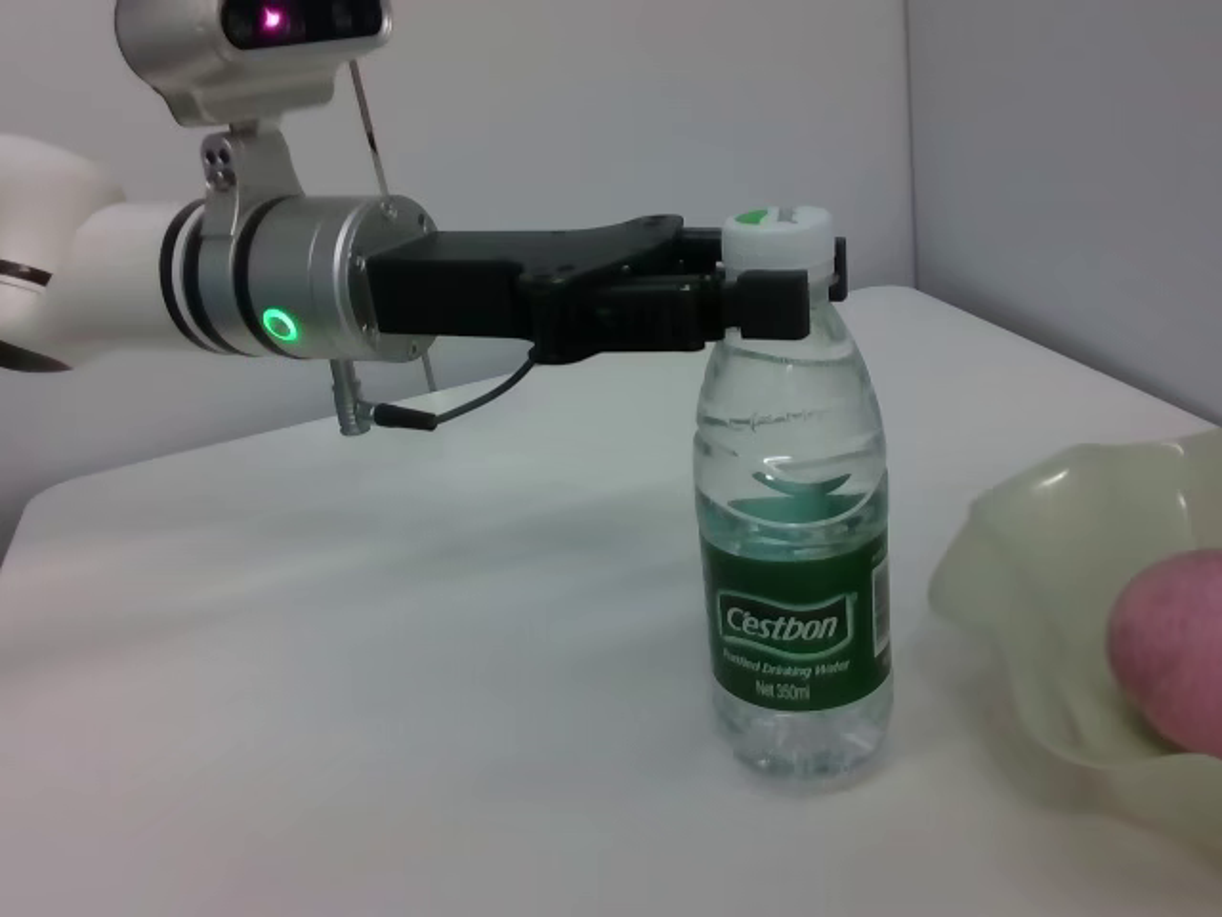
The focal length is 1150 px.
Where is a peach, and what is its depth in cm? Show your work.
Position in the image: (1175, 640)
Opposite edges: (1164, 560), (1164, 736)
Size in the image = 736 - 560 = 176 px
Real size ~ 5.3 cm
Depth = focal length * real size / size in the image = 1150 * 5.3 / 176 = 34.6 cm
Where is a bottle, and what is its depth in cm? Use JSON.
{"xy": [800, 575], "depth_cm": 35.5}
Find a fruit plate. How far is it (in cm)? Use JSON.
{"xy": [1032, 575], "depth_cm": 41.3}
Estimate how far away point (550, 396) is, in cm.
73.3
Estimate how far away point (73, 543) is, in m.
0.64
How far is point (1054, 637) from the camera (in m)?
0.40
